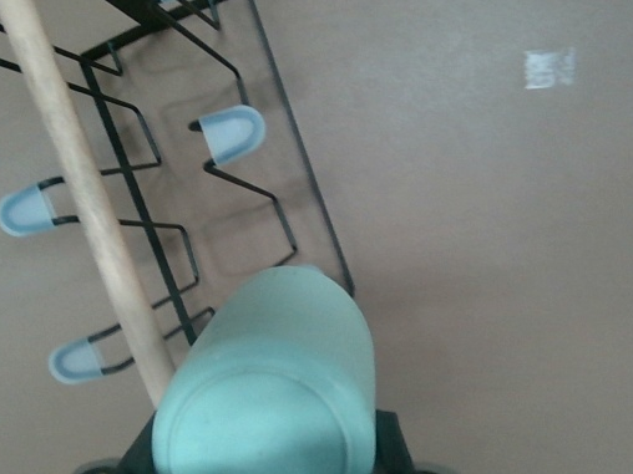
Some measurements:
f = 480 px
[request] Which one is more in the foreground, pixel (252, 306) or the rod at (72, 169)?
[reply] pixel (252, 306)
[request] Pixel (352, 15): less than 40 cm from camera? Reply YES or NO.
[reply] YES.
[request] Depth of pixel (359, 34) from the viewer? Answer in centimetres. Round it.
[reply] 33
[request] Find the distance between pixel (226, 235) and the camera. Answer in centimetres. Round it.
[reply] 36
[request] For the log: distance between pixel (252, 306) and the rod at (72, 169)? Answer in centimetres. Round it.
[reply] 11
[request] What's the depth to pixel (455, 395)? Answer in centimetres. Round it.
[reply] 35
